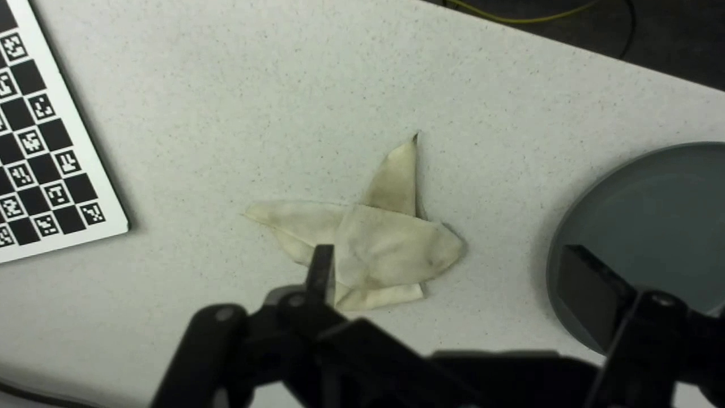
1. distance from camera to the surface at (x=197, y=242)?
49.2 cm.
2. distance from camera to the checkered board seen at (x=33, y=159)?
45.7 cm.
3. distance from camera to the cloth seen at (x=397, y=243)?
44.5 cm.
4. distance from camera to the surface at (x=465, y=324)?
50.3 cm.
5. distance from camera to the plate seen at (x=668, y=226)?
42.8 cm.
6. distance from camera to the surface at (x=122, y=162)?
46.2 cm.
